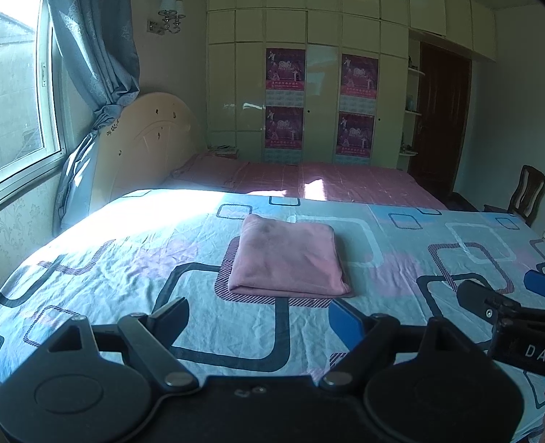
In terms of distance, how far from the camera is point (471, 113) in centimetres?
278.3

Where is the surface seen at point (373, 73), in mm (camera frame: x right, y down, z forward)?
(1061, -1546, 2361)

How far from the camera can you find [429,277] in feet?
1.904

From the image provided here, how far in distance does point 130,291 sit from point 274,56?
8.619 ft

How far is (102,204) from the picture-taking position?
3.540ft

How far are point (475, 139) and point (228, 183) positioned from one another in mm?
3385

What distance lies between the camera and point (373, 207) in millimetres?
938

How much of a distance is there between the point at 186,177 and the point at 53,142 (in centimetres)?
103.6

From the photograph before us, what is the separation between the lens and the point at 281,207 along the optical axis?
89.6cm

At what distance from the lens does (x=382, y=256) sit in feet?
2.172

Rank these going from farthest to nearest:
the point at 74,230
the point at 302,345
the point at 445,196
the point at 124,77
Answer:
1. the point at 445,196
2. the point at 124,77
3. the point at 74,230
4. the point at 302,345

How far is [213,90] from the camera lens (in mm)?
2569

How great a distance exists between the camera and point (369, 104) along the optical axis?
2.531m

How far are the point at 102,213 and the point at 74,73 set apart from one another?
0.663 meters

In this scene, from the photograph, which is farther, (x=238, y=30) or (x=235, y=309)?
(x=238, y=30)

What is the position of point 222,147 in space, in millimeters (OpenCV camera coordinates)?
(-523, -790, 2771)

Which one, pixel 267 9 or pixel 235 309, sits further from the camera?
pixel 267 9

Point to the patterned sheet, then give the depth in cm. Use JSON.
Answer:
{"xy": [121, 252], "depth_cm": 59.4}
